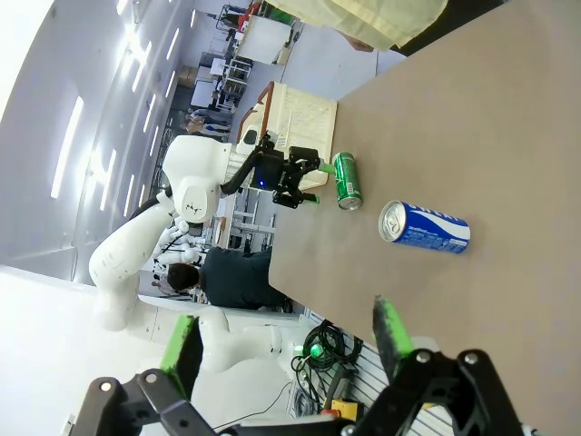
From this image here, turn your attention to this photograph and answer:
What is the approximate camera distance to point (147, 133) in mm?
4685

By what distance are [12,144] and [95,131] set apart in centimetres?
166.7

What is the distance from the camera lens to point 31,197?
6.958ft

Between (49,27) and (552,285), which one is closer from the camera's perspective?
(552,285)

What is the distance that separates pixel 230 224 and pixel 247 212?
1566 millimetres

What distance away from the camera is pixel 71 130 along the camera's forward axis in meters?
2.62

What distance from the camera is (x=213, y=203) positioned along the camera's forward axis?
2.058 feet

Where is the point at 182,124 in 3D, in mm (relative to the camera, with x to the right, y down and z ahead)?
(-1750, -1586, 4899)

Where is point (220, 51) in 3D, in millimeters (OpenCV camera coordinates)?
(-1203, -2922, 4940)

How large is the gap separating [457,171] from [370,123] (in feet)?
1.02

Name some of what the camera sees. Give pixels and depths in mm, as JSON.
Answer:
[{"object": "blue can", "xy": [425, 225], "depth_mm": 387}]

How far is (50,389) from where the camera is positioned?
1.15 metres

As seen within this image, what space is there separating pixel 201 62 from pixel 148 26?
1.20m

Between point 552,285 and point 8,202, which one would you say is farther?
point 8,202

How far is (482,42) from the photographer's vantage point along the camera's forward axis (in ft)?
1.37

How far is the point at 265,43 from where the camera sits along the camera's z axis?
15.073 ft

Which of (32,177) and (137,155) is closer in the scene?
(32,177)

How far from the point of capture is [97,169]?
3567 millimetres
